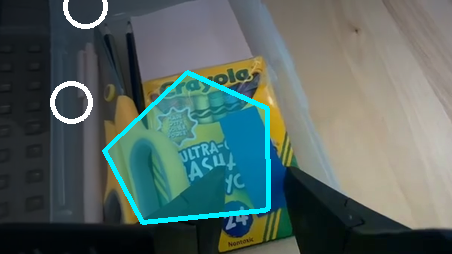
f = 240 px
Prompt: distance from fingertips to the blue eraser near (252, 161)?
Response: 0.012 m

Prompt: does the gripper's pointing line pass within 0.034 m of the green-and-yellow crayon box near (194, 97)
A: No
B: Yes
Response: A

